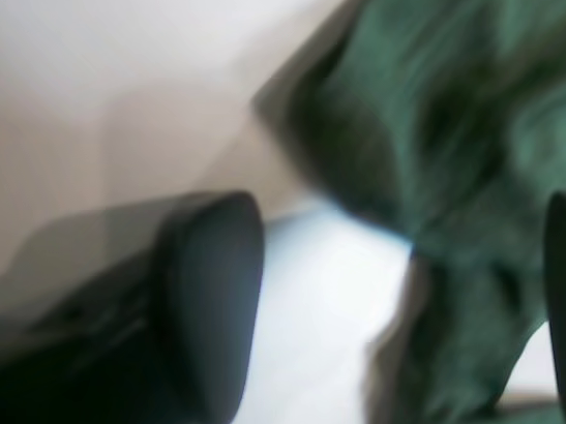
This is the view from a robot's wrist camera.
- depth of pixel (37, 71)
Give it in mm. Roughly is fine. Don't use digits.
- One hundred seven millimetres.
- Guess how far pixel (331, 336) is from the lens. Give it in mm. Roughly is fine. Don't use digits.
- One hundred thirty-nine millimetres.
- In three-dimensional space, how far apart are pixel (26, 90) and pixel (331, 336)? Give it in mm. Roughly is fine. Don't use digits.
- Eighty millimetres.
